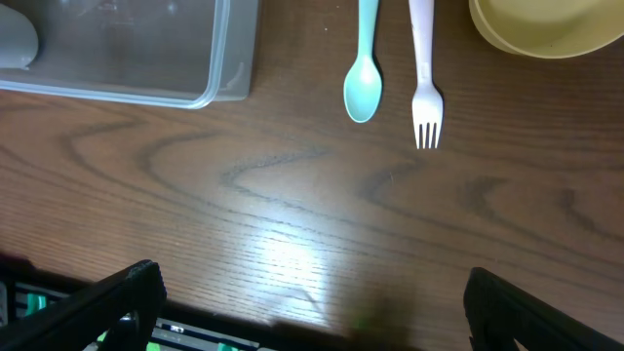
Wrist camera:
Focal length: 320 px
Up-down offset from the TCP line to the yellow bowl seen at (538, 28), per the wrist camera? Up: 0.073 meters
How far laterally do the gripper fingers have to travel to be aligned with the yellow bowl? Right: 0.185 meters
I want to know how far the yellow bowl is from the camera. 0.254 meters
